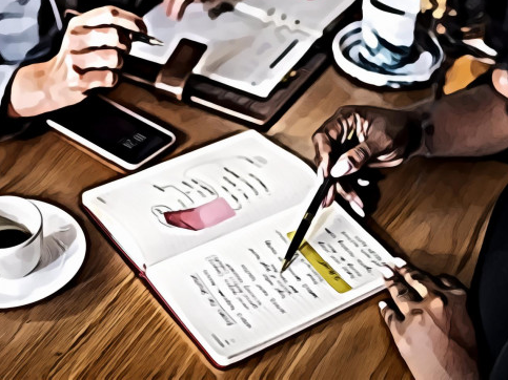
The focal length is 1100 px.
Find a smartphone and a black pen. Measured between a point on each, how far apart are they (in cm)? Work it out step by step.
Smartphone: at (113, 131), depth ≈ 112.8 cm
Black pen: at (308, 218), depth ≈ 102.9 cm
Gap across the image ≈ 21.2 cm
Depth gap = 112.8 - 102.9 = 9.9 cm
Total distance = √(gap across the image² + depth gap²) = √(21.2² + 9.9²) = 23.4 cm
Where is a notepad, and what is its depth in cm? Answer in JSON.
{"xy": [238, 245], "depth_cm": 101.8}
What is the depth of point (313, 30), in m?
1.260
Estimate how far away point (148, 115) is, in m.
1.159
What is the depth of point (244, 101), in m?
1.175
